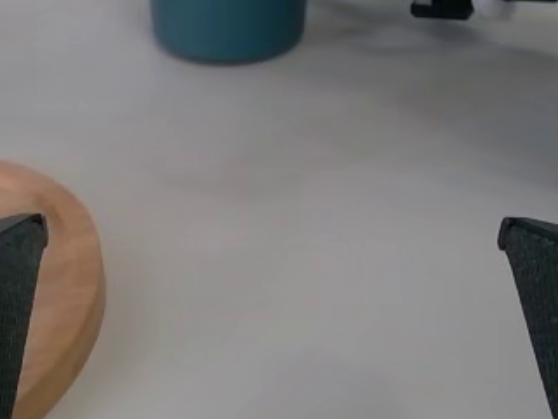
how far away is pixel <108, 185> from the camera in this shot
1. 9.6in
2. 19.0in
1.
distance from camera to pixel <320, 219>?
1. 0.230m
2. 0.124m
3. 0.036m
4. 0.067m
1.
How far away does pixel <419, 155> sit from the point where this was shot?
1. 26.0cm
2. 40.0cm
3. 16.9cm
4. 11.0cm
1.
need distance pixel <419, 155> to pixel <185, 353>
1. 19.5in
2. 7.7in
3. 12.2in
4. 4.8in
4.
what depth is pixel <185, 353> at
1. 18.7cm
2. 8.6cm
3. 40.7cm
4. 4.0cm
1.
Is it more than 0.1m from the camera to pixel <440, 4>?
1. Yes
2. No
1.
